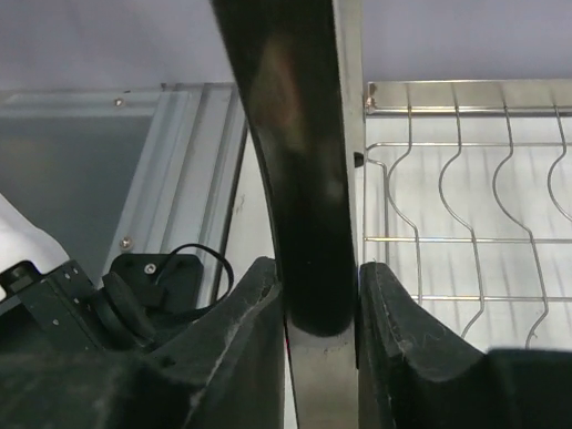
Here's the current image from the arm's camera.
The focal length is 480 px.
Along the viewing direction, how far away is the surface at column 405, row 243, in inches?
I'd estimate 14.3 inches.
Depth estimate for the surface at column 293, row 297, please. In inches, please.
About 4.3 inches.
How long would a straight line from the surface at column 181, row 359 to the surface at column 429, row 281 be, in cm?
Best guess: 29.3 centimetres.
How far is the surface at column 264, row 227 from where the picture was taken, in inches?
Looks like 15.3 inches.
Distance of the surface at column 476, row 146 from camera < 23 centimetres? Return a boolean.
False
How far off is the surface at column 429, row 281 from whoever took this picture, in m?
0.343 metres or so.
